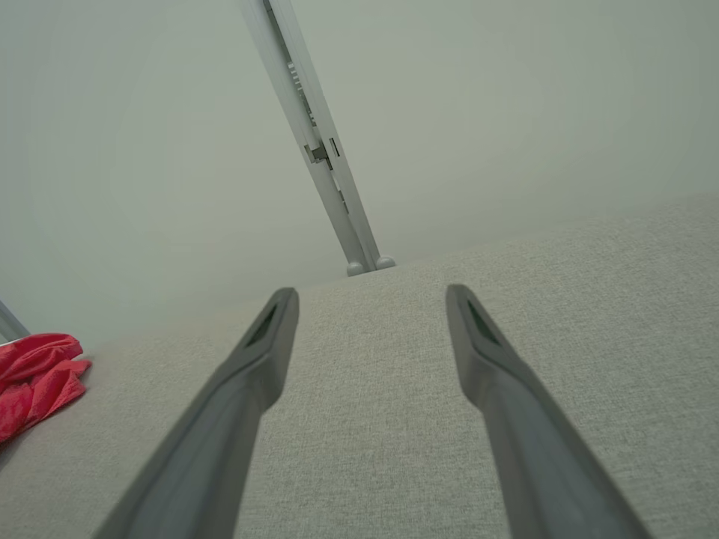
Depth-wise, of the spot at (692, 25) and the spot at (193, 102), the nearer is the spot at (692, 25).
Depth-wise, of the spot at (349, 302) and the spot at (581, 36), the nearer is the spot at (349, 302).
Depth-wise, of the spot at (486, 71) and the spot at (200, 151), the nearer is the spot at (486, 71).
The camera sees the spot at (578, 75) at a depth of 22.4 inches.
